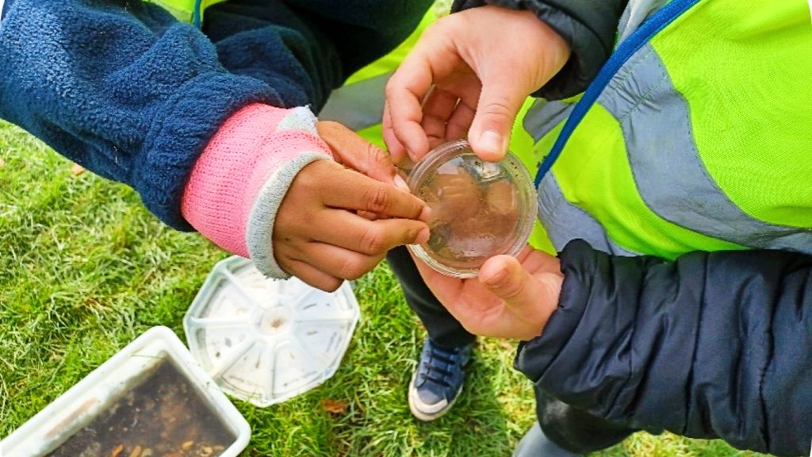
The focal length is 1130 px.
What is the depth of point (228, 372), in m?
1.161
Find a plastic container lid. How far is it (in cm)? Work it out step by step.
Position in the image: (268, 332)
Edge pixels: (183, 321), (347, 343)
Size in the image = √((347 - 183)² + (343 - 321)²) = 165 px
Real size ≈ 17.3 cm
Depth = focal length · real size / size in the image = 1130 · 17.3 / 165 = 118.5 cm
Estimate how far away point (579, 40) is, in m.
0.781
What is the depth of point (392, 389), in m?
1.187
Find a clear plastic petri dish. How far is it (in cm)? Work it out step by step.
Position in the image: (472, 208)
Edge pixels: (467, 141), (475, 274)
Size in the image = √((475 - 467)² + (274 - 141)²) = 133 px
Real size ≈ 9.8 cm
Depth = focal length · real size / size in the image = 1130 · 9.8 / 133 = 83.3 cm
